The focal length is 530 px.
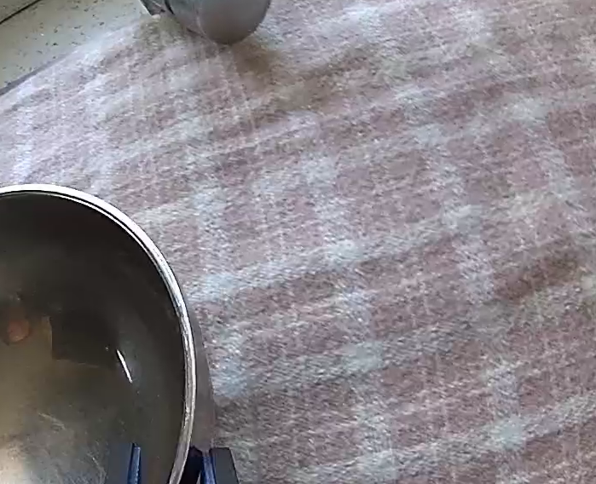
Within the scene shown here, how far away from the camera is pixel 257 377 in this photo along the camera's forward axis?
188 mm

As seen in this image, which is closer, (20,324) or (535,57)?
(20,324)

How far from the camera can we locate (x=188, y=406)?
113 mm

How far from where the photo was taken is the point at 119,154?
0.240 metres

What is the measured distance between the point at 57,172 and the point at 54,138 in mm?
26

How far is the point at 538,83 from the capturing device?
0.213m

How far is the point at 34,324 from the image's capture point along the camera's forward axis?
0.160m

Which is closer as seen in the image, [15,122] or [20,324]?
[20,324]

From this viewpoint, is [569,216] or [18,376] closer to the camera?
[18,376]

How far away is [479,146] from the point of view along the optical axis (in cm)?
20.7

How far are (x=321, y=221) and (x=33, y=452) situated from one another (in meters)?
0.136

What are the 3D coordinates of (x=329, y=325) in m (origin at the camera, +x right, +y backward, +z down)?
(0.012, -0.191, 0.030)

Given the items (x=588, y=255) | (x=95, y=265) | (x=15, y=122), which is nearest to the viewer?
(x=95, y=265)

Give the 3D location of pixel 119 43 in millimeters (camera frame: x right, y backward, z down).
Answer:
(-93, -271, -116)

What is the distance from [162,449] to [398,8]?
0.740ft

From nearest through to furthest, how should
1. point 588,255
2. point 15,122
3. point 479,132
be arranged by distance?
point 588,255 < point 479,132 < point 15,122

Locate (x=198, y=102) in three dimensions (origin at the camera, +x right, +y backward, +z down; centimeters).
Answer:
(-4.4, -24.1, -6.7)

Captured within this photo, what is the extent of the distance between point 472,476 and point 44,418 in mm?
148

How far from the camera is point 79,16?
1.138 feet

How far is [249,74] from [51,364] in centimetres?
15.9

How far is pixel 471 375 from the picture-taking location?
0.176 metres

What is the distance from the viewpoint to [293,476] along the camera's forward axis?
0.567 ft

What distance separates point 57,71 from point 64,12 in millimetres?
115
